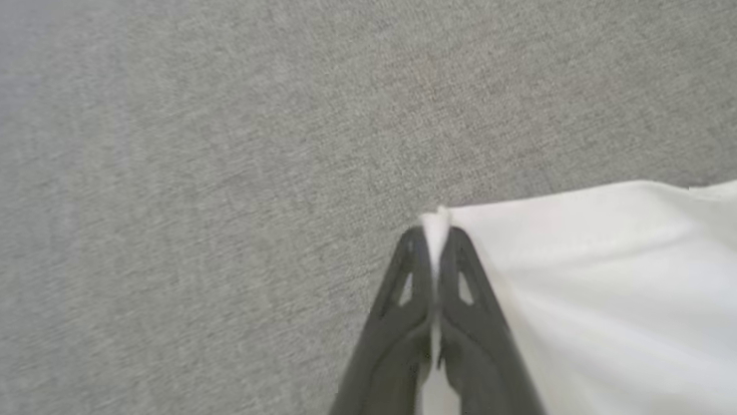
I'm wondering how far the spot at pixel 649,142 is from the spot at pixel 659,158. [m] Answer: 0.006 metres
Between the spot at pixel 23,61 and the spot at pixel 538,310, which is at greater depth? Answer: the spot at pixel 23,61
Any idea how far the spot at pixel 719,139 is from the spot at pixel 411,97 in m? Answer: 0.094 metres
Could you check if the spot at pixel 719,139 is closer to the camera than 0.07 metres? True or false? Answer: false
